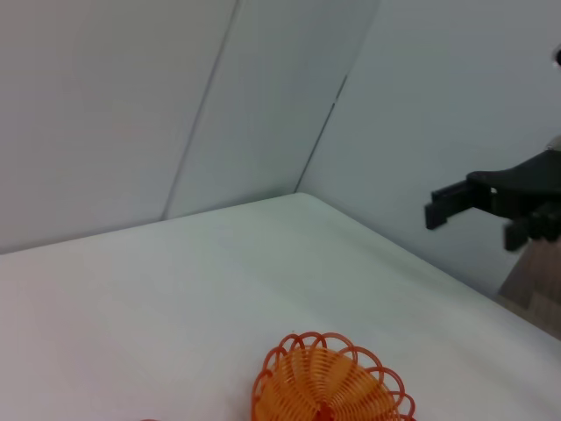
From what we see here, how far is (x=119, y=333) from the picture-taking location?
44.4 centimetres

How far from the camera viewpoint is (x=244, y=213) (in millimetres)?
783

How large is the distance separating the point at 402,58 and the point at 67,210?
59.3cm

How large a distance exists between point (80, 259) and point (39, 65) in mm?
190

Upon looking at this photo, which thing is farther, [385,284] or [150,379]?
[385,284]

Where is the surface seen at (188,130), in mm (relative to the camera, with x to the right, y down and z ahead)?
(-99, -95, 613)

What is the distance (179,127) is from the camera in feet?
1.954

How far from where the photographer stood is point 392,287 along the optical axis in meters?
0.742

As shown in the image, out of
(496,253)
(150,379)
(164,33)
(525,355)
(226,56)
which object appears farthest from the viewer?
(496,253)

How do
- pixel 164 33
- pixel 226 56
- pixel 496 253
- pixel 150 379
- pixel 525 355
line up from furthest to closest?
pixel 496 253 > pixel 525 355 > pixel 226 56 > pixel 164 33 > pixel 150 379

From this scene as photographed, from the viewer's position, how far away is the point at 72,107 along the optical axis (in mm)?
459

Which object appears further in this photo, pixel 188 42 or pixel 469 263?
pixel 469 263

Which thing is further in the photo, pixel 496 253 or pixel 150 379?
pixel 496 253

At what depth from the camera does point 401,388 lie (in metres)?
0.485

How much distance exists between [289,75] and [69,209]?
36.7 cm

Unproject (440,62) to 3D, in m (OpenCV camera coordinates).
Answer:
(0.260, -0.236, 0.843)

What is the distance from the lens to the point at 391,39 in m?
0.876

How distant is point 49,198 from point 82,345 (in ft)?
0.488

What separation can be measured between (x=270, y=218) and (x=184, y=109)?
265mm

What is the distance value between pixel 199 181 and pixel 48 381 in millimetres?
359

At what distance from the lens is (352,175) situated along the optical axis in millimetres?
947

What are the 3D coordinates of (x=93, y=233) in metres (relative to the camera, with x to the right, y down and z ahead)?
(-0.192, 0.022, 0.569)

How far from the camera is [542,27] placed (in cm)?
76.6
